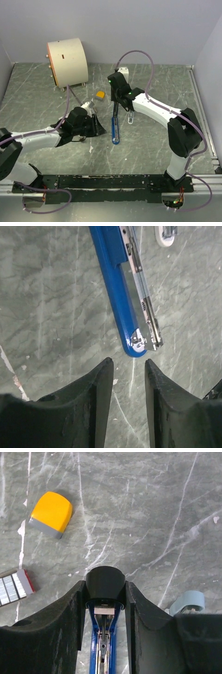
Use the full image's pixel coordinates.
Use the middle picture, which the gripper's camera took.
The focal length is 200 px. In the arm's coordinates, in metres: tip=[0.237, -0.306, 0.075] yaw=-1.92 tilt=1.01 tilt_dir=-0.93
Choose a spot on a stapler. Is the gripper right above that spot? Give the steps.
Stapler: at (123, 295)
Spot straight below the gripper: (86, 350)
Gap right in the picture ≈ 0.033 m
Gap up in the picture ≈ 0.055 m
Picture right, in the arm's axes = (cos(yaw), sin(yaw)) = (cos(-1.92), sin(-1.92)) = (-0.342, -0.940)
Picture up, in the arm's axes = (-sin(yaw), cos(yaw)) = (0.940, -0.342)
Move = gap right * picture right + gap up * picture up = 0.033 * (-0.342, -0.940) + 0.055 * (0.940, -0.342) = (0.040, -0.050) m
New position = tip + move = (0.237, -0.306) + (0.040, -0.050) = (0.277, -0.356) m
Distance to move = sqrt(0.040^2 + (-0.050)^2) = 0.064 m
Lined up (within 0.02 m)? 0.064 >= 0.02, so no
